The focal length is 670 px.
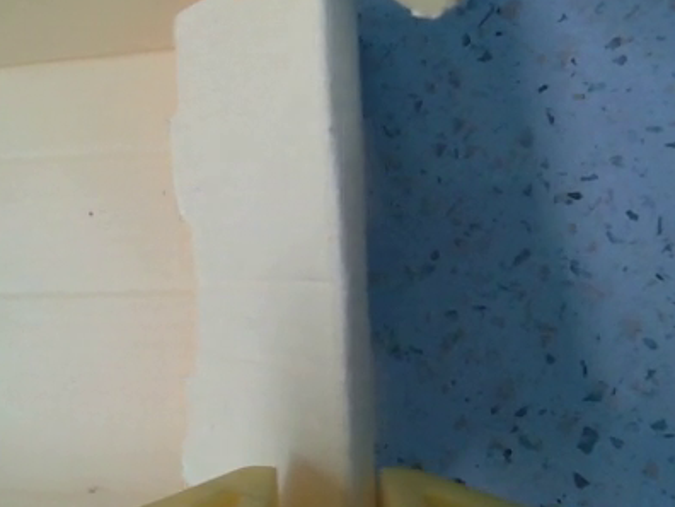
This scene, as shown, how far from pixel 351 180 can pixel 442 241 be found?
0.044m

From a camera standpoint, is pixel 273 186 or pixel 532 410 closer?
pixel 273 186

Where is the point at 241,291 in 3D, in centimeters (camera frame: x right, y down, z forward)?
(-1.5, 0.6, 10.4)

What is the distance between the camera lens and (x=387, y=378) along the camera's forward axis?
0.426 ft

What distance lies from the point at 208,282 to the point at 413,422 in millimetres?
48

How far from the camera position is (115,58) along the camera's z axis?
0.136 m

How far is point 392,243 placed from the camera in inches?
5.08

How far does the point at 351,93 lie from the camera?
0.295 ft

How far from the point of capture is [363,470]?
8.7 cm

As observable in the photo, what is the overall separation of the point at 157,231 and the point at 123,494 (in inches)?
2.20

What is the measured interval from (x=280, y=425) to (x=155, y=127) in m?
0.071

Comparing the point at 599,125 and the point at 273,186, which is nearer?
the point at 273,186

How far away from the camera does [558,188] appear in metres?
0.124

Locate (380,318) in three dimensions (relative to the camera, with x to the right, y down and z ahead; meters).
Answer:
(0.008, 0.013, 0.130)

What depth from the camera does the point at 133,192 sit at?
0.137m

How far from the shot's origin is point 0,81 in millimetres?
141

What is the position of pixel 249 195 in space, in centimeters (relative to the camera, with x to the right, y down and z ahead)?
(-1.3, -0.9, 10.1)

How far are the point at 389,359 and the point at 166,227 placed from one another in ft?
0.171

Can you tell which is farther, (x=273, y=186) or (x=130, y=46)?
(x=130, y=46)

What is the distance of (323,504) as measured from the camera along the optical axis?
8.8 centimetres

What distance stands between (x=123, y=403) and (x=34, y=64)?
0.074 metres
